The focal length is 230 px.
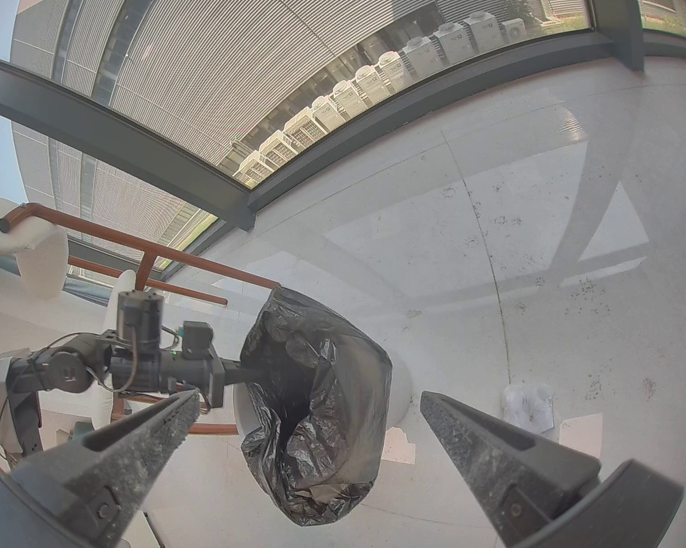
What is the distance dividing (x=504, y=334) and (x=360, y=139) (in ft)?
2.144

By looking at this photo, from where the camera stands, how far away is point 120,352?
0.601 ft

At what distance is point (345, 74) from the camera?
1.848 feet

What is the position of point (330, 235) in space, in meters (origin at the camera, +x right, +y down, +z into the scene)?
(-0.035, -0.110, 0.659)

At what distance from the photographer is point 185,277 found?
1.344 meters

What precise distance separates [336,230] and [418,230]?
0.238 m

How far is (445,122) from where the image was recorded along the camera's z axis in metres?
0.551

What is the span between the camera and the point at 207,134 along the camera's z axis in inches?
27.15

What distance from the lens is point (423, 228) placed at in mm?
501

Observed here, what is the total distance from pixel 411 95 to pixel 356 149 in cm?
24.1

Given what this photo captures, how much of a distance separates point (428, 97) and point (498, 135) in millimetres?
223

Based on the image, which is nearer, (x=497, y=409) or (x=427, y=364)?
(x=497, y=409)

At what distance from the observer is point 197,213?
1069mm

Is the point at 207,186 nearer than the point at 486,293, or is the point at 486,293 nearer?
the point at 486,293

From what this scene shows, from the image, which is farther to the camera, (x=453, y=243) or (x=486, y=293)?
(x=453, y=243)

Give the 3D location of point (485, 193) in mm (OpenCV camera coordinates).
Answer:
(300, -168, 440)

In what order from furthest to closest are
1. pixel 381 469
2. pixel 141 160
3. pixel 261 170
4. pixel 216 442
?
1. pixel 261 170
2. pixel 216 442
3. pixel 141 160
4. pixel 381 469

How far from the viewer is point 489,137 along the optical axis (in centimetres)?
46.6

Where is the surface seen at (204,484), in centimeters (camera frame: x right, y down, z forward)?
(-53.1, 85.3, 61.8)

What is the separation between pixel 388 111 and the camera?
0.611m

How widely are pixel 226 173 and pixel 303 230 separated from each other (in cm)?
48.3

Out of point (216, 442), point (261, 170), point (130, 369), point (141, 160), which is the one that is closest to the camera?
point (130, 369)

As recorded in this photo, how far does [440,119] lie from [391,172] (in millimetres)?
214
